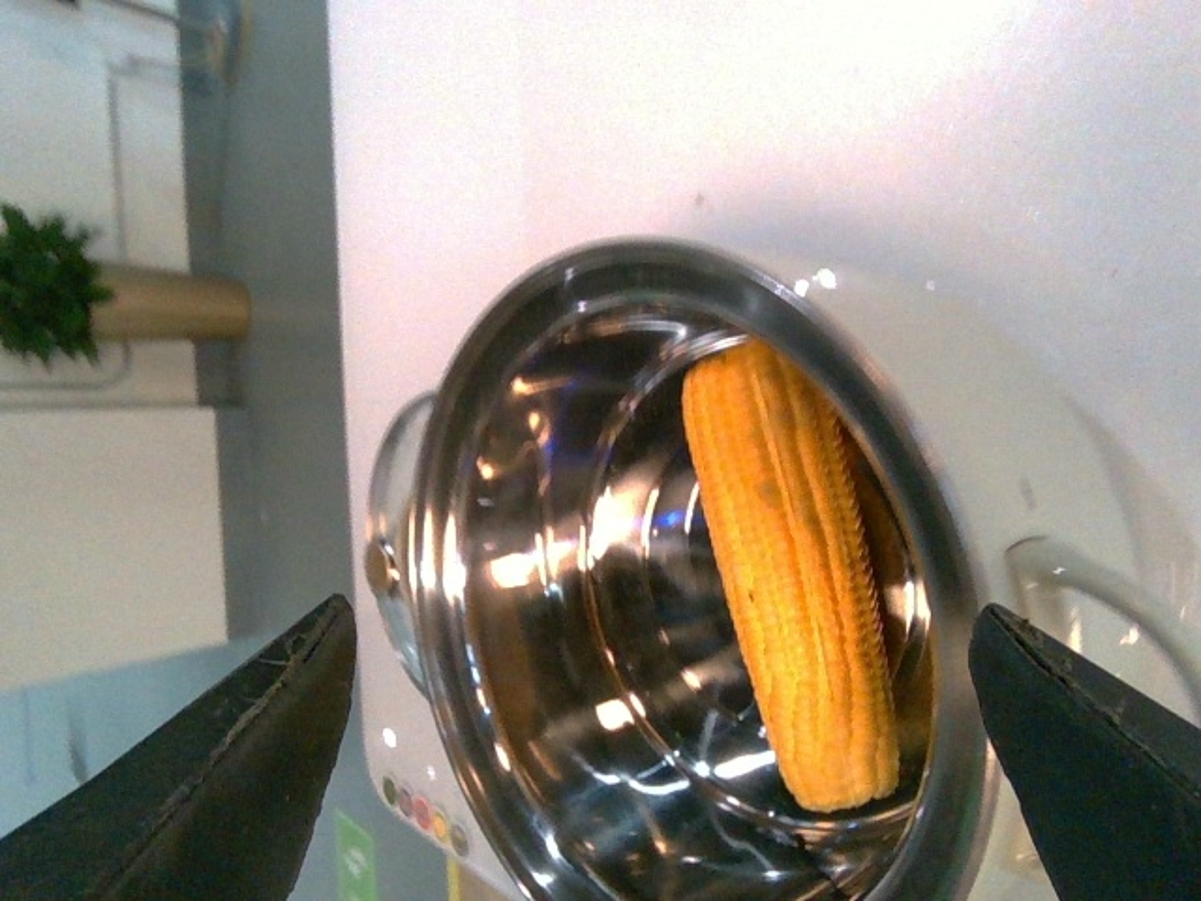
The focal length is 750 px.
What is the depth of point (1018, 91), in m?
0.28
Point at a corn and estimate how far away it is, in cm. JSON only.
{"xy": [764, 436], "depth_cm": 24.8}
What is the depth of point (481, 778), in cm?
32.8
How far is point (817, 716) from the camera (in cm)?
25.5
